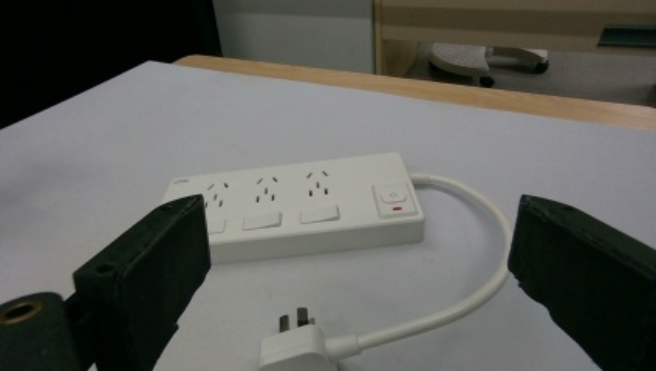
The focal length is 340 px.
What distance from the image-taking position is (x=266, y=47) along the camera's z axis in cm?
170.8

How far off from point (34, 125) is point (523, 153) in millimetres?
641

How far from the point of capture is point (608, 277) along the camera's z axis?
6.5 centimetres

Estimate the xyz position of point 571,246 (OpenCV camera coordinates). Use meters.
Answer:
(0.053, 0.013, 0.073)

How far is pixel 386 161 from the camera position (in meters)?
0.297

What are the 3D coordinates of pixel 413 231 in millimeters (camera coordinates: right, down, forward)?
(64, 34, 249)

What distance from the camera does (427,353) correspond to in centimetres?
19.5

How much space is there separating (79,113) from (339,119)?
1.328ft

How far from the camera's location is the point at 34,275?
272 mm

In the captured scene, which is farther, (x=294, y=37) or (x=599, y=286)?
(x=294, y=37)

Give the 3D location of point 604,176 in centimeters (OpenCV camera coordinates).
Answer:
(23.8, -0.7, 28.7)

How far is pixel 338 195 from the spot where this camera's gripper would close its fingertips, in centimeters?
15.8

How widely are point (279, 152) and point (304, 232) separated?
0.146m

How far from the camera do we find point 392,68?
1.680 m

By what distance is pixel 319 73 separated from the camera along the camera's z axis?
56.9cm

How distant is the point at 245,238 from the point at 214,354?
77mm

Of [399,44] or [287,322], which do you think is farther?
[399,44]

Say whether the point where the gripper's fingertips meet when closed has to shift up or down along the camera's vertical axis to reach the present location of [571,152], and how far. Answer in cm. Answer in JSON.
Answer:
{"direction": "up", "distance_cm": 3.8}

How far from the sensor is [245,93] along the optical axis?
49.6 cm

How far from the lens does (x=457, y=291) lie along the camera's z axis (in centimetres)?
22.2

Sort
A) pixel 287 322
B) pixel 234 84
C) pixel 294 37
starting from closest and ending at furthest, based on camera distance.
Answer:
1. pixel 287 322
2. pixel 234 84
3. pixel 294 37

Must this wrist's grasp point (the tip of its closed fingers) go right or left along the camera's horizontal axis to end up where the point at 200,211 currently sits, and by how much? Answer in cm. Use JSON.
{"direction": "left", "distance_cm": 4.2}

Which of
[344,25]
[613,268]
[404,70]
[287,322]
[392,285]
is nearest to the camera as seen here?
[613,268]

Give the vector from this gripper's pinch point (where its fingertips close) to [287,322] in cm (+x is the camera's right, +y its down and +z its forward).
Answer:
(-3.3, 7.5, 8.6)

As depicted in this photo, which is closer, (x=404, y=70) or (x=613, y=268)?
(x=613, y=268)

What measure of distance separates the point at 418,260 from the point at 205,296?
0.156m
